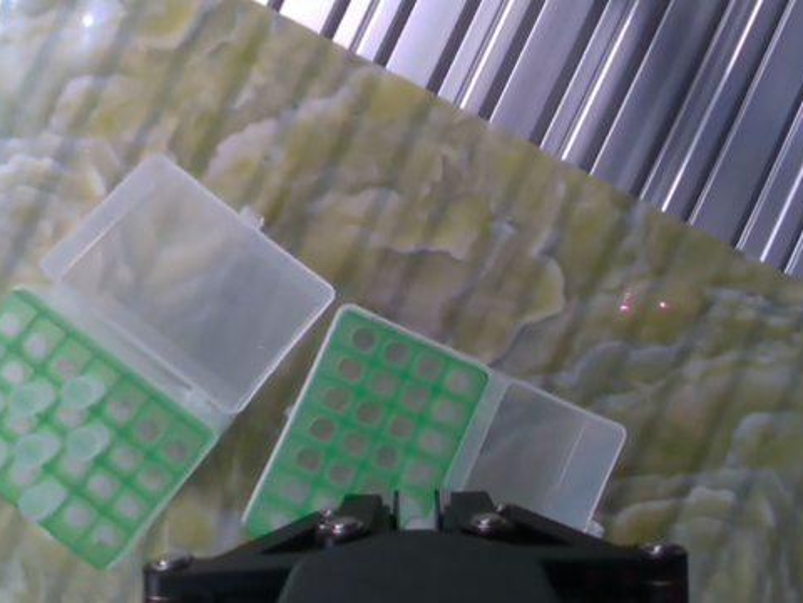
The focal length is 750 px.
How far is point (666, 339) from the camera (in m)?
0.531
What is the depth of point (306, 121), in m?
0.512
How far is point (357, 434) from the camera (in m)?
0.382
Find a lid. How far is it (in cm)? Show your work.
Location: (169, 265)
Endpoints: (98, 206), (286, 352)
Size in pixels = √((286 - 98)² + (352 - 206)²) = 238 px
Real size ≈ 15.5 cm
Distance = focal length × real size / size in pixels = 750 × 15.5 / 238 = 48.8 cm
